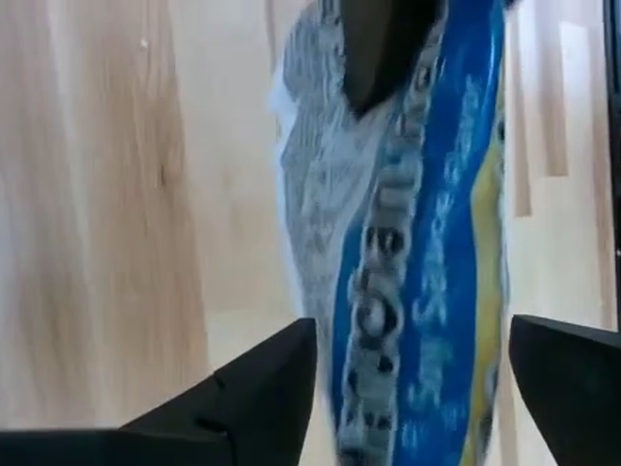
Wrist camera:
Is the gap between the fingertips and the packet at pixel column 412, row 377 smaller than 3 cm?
Yes
